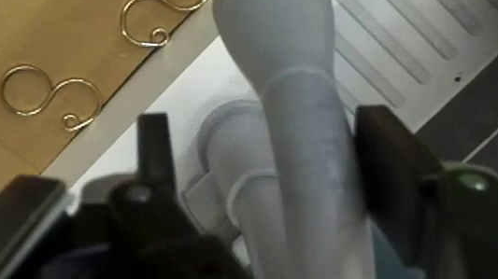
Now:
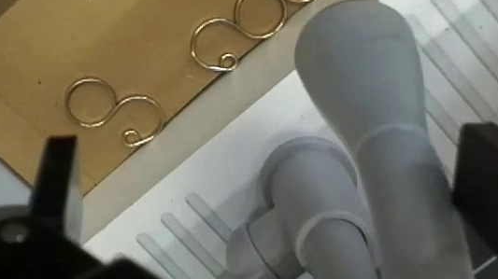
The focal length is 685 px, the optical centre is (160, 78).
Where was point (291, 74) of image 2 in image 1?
[216, 39]
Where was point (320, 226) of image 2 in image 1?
[247, 184]
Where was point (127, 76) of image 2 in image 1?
[60, 60]
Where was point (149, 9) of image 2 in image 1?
out of view
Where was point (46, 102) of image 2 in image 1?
out of view
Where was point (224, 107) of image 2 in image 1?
[156, 81]
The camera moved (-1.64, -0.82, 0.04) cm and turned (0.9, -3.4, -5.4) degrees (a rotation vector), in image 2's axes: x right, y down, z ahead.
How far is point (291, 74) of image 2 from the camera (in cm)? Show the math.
Match in image 1: (216, 39)
Lens distortion: small
Corrected for the turn = (216, 39) rotated by (-0.9, 3.4, 5.4) degrees = (260, 57)
Disparity in x = 260 - 291 = -31 px
Pixels from centre = 260 - 160 = 100 px
Depth = (focal length * move right - pixels from centre * move ahead) / disparity = (685 * (-1.64) - 100 * 0.04) / (-31) = (-1123.4 - 4) / (-31) = -1127.4 / (-31) = 36.4 cm
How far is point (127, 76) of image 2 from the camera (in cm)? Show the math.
Match in image 1: (60, 60)
Lens distortion: small
Corrected for the turn = (60, 60) rotated by (-0.9, 3.4, 5.4) degrees = (103, 63)
Disparity in x = 103 - 127 = -24 px
Pixels from centre = 103 - 160 = -57 px
Depth = (focal length * move right - pixels from centre * move ahead) / disparity = (685 * (-1.64) - (-57) * 0.04) / (-24) = (-1123.4 - (-2.28)) / (-24) = -1121.12 / (-24) = 46.7 cm
